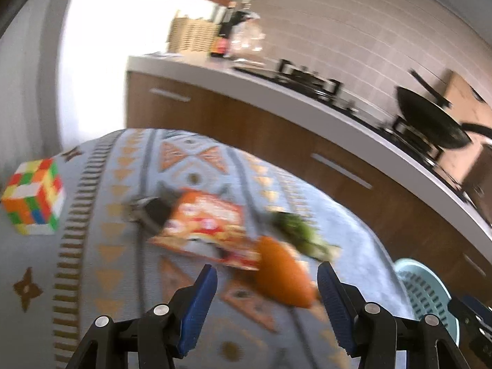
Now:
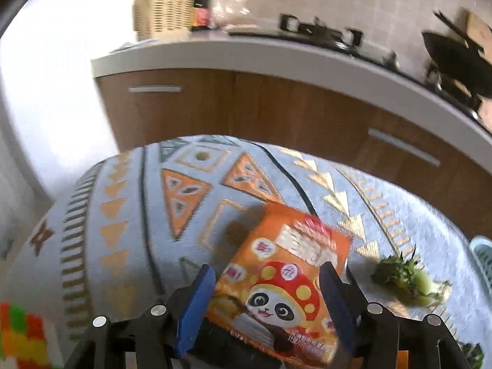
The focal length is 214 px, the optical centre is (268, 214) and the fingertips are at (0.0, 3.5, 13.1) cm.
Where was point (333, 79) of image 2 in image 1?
[294, 114]
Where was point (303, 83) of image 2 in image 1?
[275, 115]
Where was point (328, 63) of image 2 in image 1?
[297, 104]
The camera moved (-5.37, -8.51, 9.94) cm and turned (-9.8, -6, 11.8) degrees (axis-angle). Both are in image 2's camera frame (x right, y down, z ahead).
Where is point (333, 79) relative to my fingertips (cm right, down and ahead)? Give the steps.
Same point in image 1: (294, 114)
Lens distortion: too large to triangulate
Depth by eye ≈ 24.3 cm
Right of the camera ≈ 9.0 cm
Down from the camera ≈ -18.7 cm
Offset = (right, down, depth) - fingertips = (9.0, -18.7, 24.3) - (0.0, 3.5, 13.1) = (9.0, -22.2, 11.2) cm
Is that point where the fingertips would close? no
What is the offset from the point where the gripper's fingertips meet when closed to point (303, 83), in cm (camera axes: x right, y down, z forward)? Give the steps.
Same point in image 1: (275, 115)
Lens distortion: too large to triangulate
Depth by eye ≈ 26.7 cm
Right of the camera ≈ 5.1 cm
Down from the camera ≈ -19.0 cm
Offset = (right, down, depth) - fingertips = (5.1, -19.0, 26.7) - (0.0, 3.5, 13.1) = (5.1, -22.5, 13.6) cm
Is that point where the fingertips would close? no
